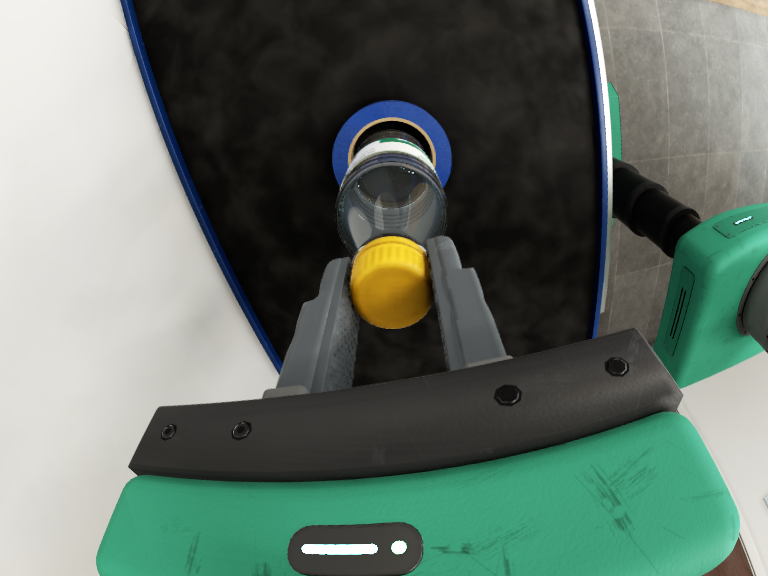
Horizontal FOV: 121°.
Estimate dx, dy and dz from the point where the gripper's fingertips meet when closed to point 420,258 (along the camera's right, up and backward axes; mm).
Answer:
(10, 2, 21)

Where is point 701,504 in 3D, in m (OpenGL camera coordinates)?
(0.042, -0.028, -0.029)

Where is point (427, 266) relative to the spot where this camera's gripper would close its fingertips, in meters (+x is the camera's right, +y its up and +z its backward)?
(0.012, -0.001, 0.020)

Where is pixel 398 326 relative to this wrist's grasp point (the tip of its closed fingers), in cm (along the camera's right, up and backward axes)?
(0.2, -2.3, 1.5)

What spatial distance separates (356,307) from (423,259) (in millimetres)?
30

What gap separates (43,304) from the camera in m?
0.17

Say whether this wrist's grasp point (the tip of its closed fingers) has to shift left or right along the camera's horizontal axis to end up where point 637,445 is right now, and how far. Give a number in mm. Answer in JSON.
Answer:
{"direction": "right", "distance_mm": 33}

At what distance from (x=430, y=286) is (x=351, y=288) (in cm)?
2.8

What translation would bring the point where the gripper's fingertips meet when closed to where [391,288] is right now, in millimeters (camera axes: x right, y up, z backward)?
(-1, -9, 24)

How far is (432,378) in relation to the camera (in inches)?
2.56

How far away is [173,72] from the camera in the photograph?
290 millimetres

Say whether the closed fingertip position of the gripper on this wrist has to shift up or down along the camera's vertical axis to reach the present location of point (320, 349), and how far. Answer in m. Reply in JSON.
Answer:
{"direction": "down", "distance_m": 0.026}

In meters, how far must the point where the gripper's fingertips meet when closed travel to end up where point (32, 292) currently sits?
0.23

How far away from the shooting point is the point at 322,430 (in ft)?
0.20

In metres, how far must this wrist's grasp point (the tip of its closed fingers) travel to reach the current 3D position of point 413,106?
0.21

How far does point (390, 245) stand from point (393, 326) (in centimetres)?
3.1

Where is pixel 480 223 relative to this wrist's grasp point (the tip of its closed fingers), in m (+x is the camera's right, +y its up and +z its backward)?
(0.102, 0.062, -0.231)

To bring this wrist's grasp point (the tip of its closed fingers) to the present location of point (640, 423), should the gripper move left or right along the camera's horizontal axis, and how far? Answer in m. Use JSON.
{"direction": "right", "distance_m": 0.036}

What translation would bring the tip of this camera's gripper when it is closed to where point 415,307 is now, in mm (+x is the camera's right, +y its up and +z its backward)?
(8, -16, 19)

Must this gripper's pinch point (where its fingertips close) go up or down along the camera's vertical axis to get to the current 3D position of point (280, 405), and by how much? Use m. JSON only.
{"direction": "down", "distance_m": 0.032}
